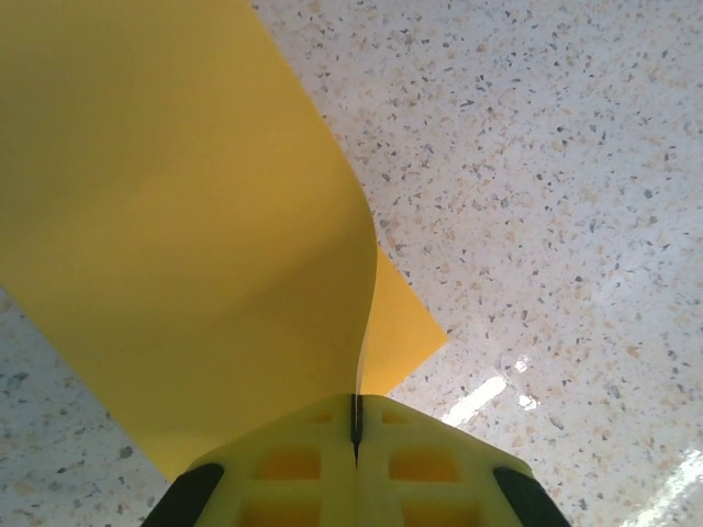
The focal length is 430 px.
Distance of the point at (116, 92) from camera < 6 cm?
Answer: Nope
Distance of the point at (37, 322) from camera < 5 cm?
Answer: Nope
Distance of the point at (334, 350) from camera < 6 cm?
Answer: Nope
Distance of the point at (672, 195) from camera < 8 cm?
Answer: Nope
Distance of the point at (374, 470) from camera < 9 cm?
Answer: Yep
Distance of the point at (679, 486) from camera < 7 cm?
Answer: Nope
